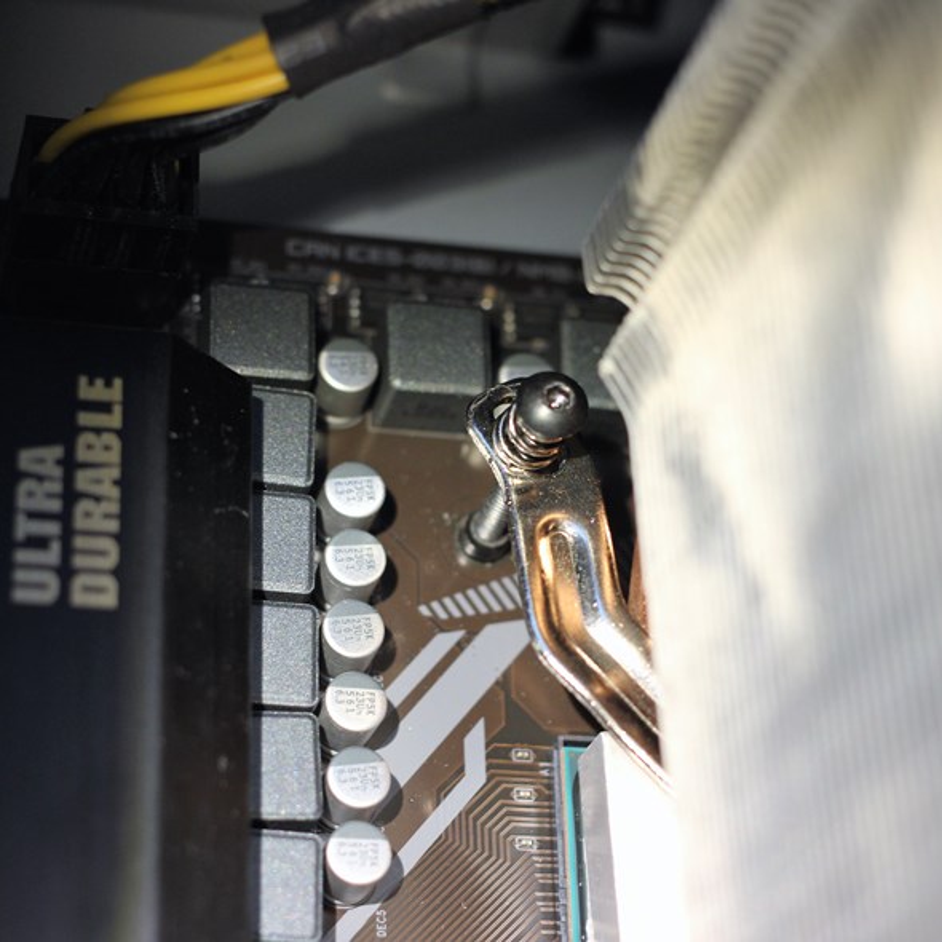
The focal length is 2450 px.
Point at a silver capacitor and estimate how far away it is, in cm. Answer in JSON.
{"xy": [355, 861], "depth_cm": 23.3}
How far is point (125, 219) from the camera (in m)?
0.231
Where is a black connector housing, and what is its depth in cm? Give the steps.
Location: (99, 232)
Edge pixels: (5, 256), (197, 206)
Apparent span = sqrt((197 - 5)**2 + (256 - 206)**2) = 198 px
True span ~ 1.9 cm
Distance = focal length * true span / apparent span = 2450 * 1.9 / 198 = 23.5 cm
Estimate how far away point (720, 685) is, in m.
0.211
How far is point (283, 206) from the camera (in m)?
0.274
